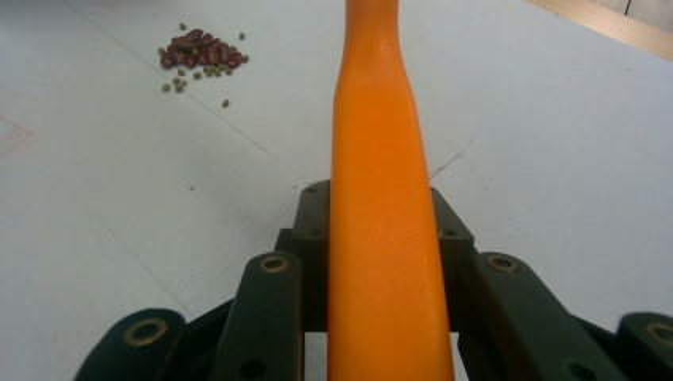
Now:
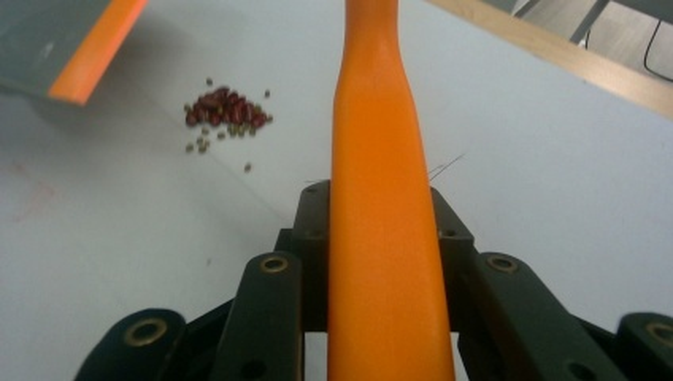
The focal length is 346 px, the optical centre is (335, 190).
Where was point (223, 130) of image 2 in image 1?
[198, 71]
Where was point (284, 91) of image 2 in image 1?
[260, 33]
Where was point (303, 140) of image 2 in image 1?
[280, 77]
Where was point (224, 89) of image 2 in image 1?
[198, 31]
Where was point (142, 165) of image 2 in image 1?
[119, 106]
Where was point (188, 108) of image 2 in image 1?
[162, 51]
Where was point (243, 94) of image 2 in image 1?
[217, 35]
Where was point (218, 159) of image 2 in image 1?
[195, 96]
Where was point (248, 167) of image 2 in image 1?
[226, 104]
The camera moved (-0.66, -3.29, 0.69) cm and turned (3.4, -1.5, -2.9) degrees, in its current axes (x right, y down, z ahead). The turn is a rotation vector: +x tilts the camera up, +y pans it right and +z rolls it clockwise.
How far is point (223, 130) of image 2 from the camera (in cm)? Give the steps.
Same point in image 1: (198, 71)
Lens distortion: small
Corrected for the turn = (198, 71) rotated by (-3.4, 1.5, 2.9) degrees = (216, 88)
Parallax in y = 88 - 130 = -42 px
Pixels from centre = 88 - 190 = -102 px
Depth = (focal length × move down - pixels from centre × move ahead) / parallax = (346 × (-3.29) - (-102) × 0.69) / (-42) = (-1138.34 - (-70.38)) / (-42) = -1067.96 / (-42) = 25.4 cm
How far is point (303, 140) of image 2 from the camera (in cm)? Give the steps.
Same point in image 1: (280, 77)
Lens distortion: small
Corrected for the turn = (280, 77) rotated by (-3.4, 1.5, 2.9) degrees = (295, 97)
Parallax in y = 97 - 140 = -43 px
Pixels from centre = 97 - 190 = -93 px
Depth = (focal length × move down - pixels from centre × move ahead) / parallax = (346 × (-3.29) - (-93) × 0.69) / (-43) = (-1138.34 - (-64.17)) / (-43) = -1074.17 / (-43) = 25.0 cm
